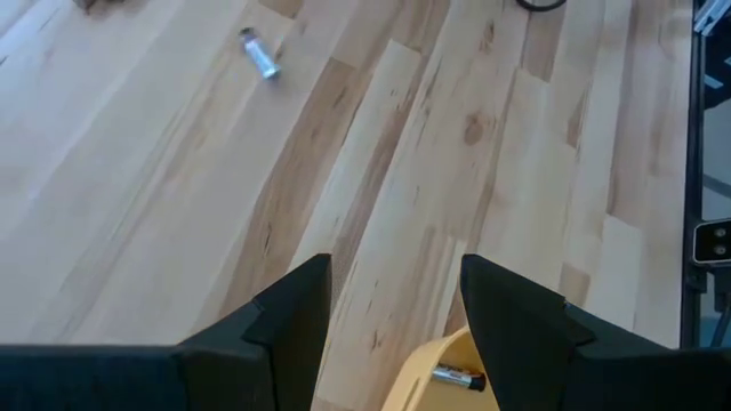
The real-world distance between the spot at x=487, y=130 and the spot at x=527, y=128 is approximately 4.7cm.
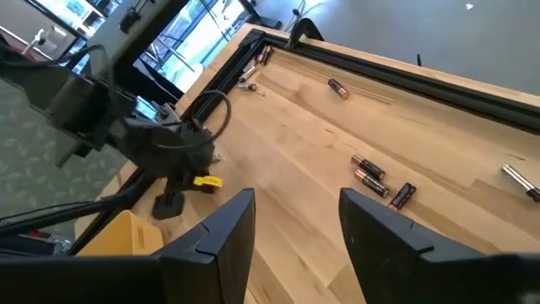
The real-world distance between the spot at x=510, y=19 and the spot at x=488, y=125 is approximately 137.9cm.
